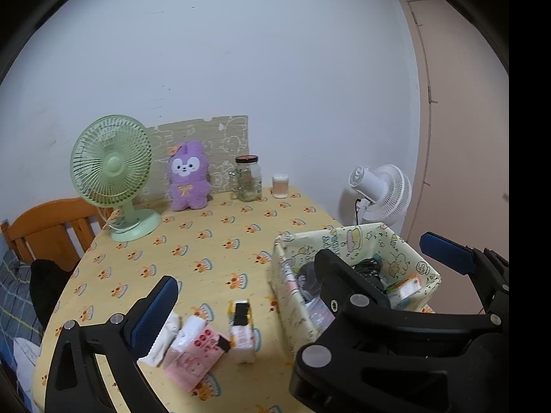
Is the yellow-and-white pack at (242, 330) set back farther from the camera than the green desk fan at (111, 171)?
no
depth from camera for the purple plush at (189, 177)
around 57 centimeters
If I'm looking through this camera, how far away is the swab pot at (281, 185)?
around 64 centimeters
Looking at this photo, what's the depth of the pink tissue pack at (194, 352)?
around 19 centimeters
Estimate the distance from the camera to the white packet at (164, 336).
around 21 centimeters
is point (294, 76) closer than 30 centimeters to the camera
no
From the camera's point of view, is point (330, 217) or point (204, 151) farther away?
point (204, 151)
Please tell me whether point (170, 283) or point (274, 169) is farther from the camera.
point (274, 169)
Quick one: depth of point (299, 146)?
around 72 centimeters
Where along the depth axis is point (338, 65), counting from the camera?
around 58 centimeters
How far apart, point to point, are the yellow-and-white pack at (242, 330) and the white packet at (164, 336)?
around 11 centimeters
